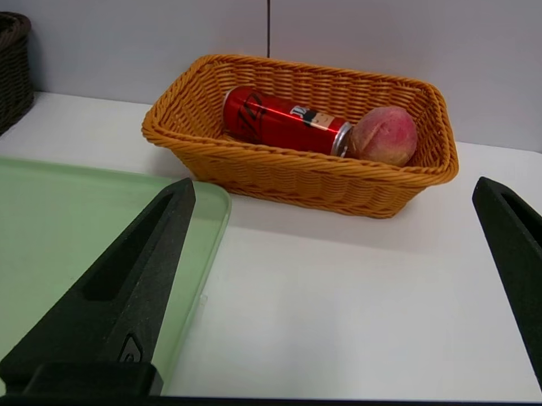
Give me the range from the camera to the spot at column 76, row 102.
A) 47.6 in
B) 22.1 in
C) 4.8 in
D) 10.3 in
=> B)
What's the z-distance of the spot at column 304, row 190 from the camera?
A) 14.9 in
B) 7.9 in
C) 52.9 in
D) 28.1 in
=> A)
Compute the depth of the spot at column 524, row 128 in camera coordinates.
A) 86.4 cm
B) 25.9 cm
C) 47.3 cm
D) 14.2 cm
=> C)
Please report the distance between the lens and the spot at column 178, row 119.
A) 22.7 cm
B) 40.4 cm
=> B)
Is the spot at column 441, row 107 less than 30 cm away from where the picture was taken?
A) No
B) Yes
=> A)
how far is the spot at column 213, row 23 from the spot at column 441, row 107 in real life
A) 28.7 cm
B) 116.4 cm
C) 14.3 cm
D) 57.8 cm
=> A)
